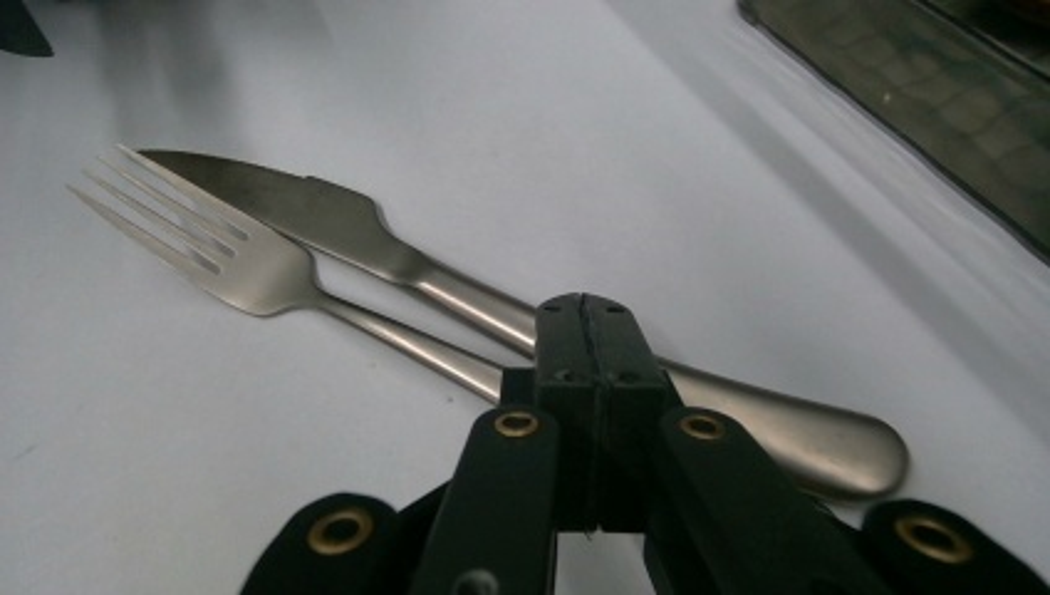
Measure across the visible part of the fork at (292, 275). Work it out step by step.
Real size ≈ 2.0 cm
Edge pixels: (269, 316), (306, 251)
Size in the image = √((306 − 269)² + (316 − 251)²) = 75 px
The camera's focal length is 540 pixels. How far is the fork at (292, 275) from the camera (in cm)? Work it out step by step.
Distance = focal length × real size / size in the image = 540 × 2.0 / 75 = 14.4 cm
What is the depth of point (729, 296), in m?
0.12
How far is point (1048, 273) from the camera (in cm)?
11.5
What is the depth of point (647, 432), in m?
0.07
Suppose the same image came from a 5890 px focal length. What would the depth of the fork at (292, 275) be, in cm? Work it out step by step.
Distance = focal length × real size / size in the image = 5890 × 2.0 / 75 = 157.1 cm
